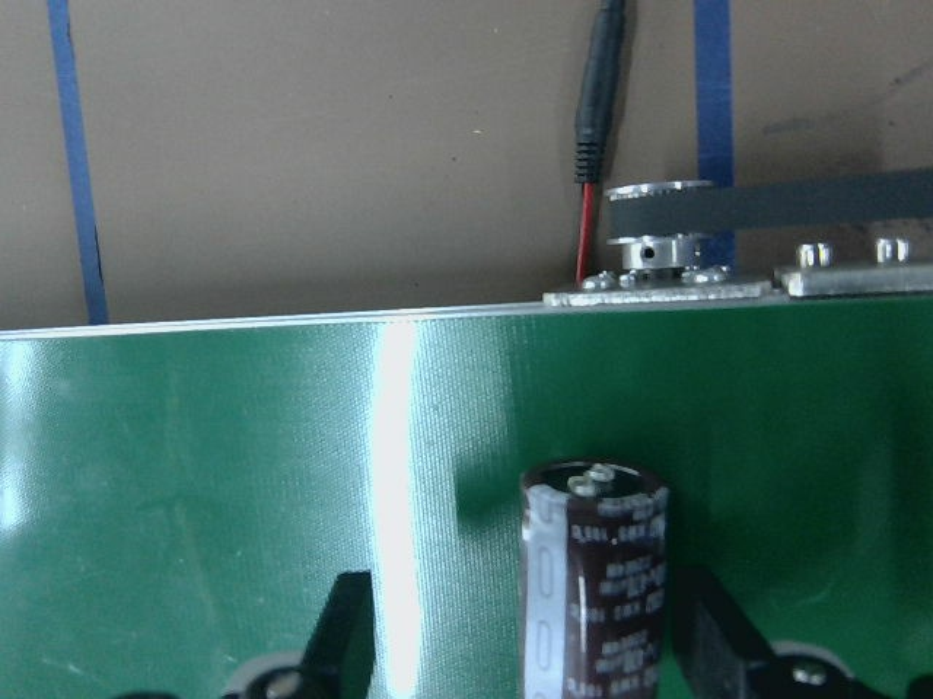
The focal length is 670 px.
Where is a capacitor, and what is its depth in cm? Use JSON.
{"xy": [594, 581], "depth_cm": 13.0}
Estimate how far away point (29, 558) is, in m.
0.216
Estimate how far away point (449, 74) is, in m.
0.221
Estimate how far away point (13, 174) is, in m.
0.281
